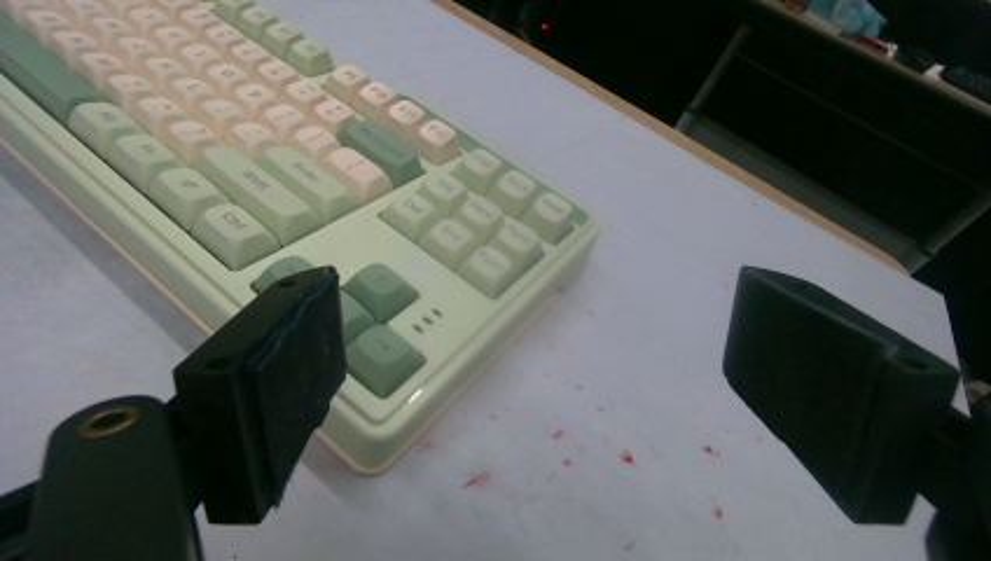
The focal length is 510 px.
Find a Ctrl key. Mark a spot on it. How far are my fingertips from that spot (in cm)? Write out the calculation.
Where the fingertips would meet: pixel (534, 310), depth ≈ 11.2 cm
Ctrl key: pixel (232, 234), depth ≈ 16.2 cm
Forward = object depth − fingertip depth = 16.2 − 11.2 = 5.0 cm
Right of the fingertips ≈ -9.2 cm
Down from the fingertips ≈ -2.1 cm
Distance = √(forward² + right² + down²) = √(5.0² + (-9.2)² + (-2.1)²) = 10.7 cm
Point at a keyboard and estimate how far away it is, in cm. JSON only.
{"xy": [253, 164], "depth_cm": 19.0}
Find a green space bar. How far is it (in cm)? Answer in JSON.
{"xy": [31, 66], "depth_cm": 19.0}
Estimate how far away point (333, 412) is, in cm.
14.3
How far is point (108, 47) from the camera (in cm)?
21.8
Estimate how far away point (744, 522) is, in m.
0.185
